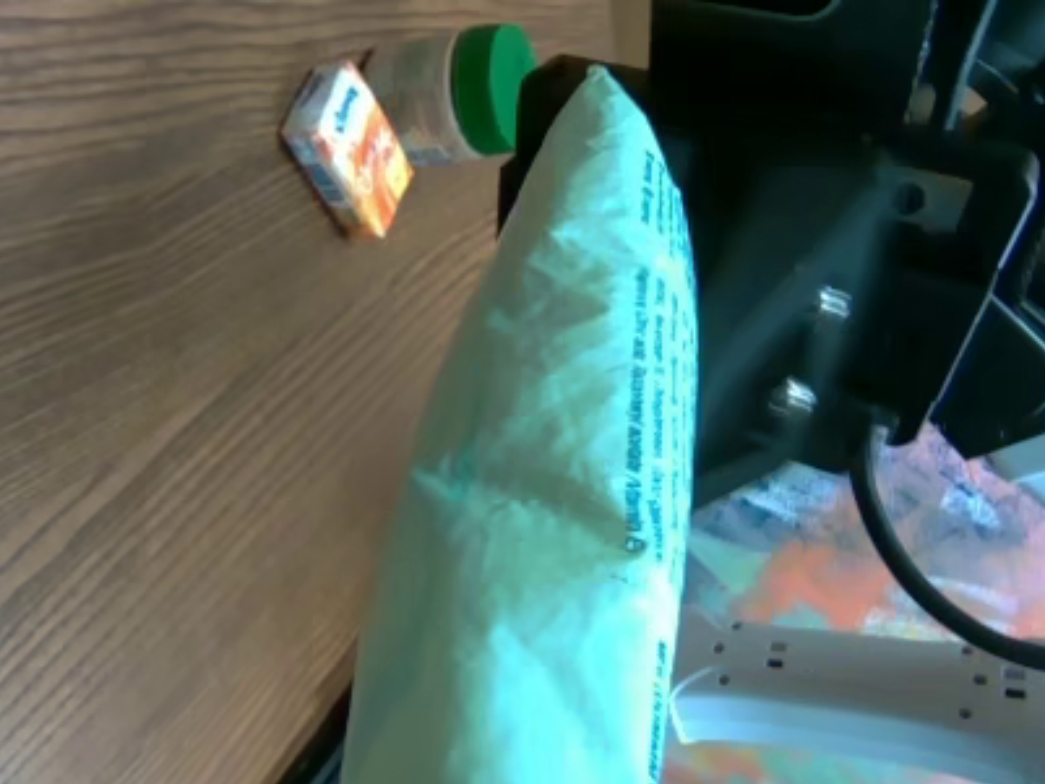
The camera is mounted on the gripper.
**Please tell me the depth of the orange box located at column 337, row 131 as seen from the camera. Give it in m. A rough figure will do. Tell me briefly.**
Estimated at 0.41 m.

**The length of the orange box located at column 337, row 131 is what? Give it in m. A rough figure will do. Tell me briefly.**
Roughly 0.08 m at its longest.

